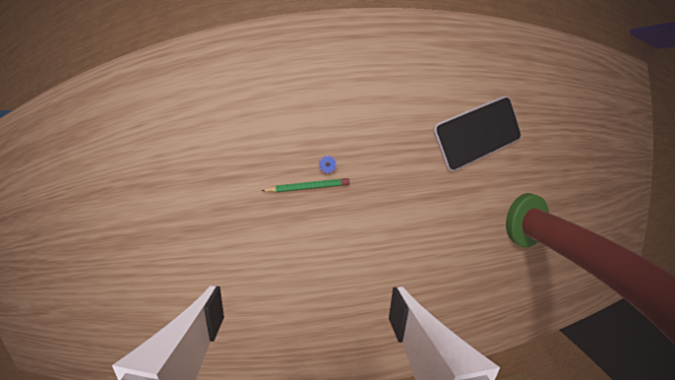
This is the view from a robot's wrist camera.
> I'm trying to aim at the gear — tell me the sideways and up/down shift.
right by 3.0 centimetres, then up by 3.4 centimetres
> From the gripper's perspective, how far above or below its aim is the phone?
up by 9.1 centimetres
> Along the gripper's pointing direction, would the pencil lie beyond a 10 centimetres advance? True or false?
true
> Would the gripper have to move left or right to meet the phone?
right
